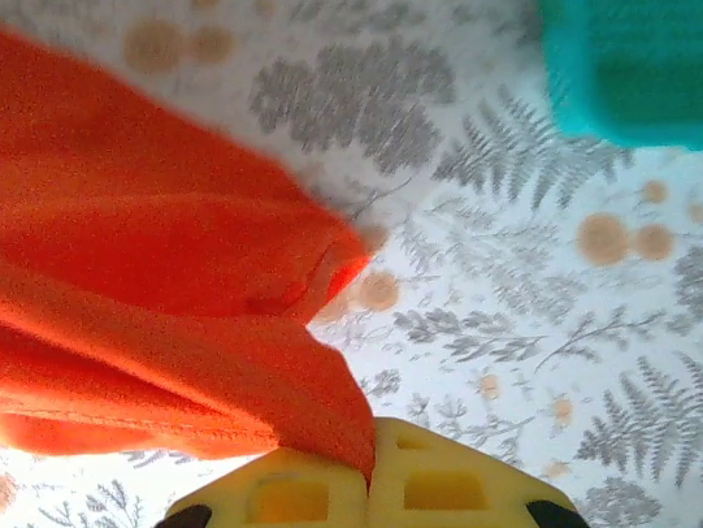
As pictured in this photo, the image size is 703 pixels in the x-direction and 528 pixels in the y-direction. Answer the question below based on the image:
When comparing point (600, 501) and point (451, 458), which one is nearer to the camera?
point (451, 458)

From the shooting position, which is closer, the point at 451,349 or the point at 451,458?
the point at 451,458

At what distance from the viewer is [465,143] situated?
14.89 inches

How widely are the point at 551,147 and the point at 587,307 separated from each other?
12.4 cm

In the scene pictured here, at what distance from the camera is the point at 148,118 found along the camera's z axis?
36.1 cm

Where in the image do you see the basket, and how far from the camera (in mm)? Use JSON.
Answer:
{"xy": [656, 39], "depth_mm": 386}

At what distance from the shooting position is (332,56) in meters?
0.376

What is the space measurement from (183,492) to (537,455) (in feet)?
0.824

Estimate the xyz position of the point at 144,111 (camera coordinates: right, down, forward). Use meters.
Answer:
(-0.148, -0.109, 0.362)

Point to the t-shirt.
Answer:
(137, 291)

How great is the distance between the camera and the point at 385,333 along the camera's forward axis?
366 millimetres

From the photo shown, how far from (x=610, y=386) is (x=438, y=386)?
13.0 cm

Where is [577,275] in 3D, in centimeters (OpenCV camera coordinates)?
(17.0, 0.8, 37.7)

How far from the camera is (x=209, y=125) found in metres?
0.368

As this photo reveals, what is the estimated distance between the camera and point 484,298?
37.2cm

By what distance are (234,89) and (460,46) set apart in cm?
17.4

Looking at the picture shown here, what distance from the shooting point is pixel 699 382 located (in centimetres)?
37.7

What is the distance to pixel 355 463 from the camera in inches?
2.91

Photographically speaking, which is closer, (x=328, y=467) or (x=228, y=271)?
(x=328, y=467)
